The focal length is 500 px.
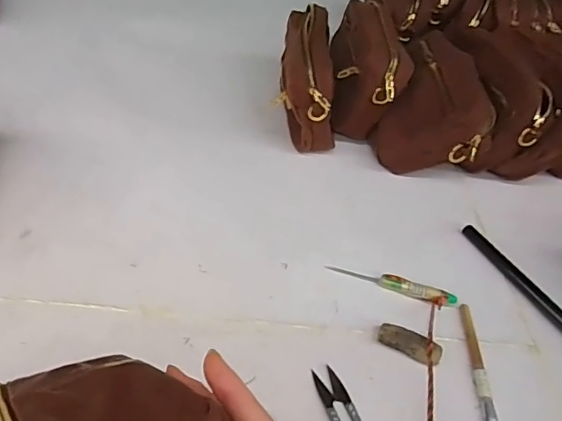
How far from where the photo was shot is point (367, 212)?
1.909ft

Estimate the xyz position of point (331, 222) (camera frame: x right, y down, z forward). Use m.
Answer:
(0.054, 0.013, 0.562)

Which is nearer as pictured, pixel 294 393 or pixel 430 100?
pixel 294 393

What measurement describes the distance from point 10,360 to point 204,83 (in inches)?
17.34

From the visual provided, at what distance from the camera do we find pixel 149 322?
426 millimetres

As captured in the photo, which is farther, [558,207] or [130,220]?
[558,207]

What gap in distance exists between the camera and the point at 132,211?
0.510 metres

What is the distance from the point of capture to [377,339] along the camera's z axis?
446mm

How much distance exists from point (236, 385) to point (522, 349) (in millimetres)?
321

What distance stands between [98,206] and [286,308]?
221 millimetres

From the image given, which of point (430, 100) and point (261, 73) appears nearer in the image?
point (430, 100)

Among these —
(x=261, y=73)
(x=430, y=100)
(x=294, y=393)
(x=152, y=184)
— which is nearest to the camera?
(x=294, y=393)

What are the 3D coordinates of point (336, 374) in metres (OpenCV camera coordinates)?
(0.044, 0.134, 0.418)

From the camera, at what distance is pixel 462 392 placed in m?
0.427

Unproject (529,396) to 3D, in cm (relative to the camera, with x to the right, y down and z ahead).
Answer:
(20.0, 15.2, 43.4)

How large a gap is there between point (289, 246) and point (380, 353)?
139 mm

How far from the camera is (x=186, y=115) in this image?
2.097 feet

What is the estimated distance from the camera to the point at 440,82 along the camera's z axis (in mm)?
614

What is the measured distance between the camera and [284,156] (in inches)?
24.76

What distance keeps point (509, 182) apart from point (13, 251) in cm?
56.5

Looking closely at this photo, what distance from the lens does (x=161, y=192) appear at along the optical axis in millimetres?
539

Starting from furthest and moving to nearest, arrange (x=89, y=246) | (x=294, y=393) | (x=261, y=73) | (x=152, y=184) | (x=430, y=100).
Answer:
(x=261, y=73) → (x=430, y=100) → (x=152, y=184) → (x=89, y=246) → (x=294, y=393)

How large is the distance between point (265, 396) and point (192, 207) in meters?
0.220
